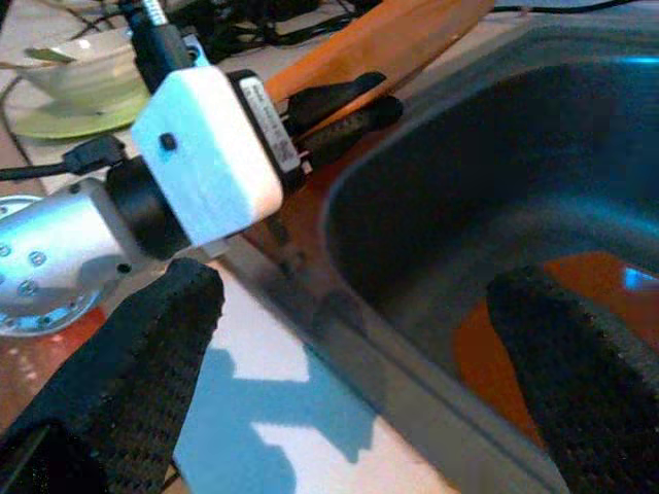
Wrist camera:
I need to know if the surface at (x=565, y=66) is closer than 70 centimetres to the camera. yes
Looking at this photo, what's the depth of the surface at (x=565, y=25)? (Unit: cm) 42.0
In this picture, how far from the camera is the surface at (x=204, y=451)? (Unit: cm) 16.2
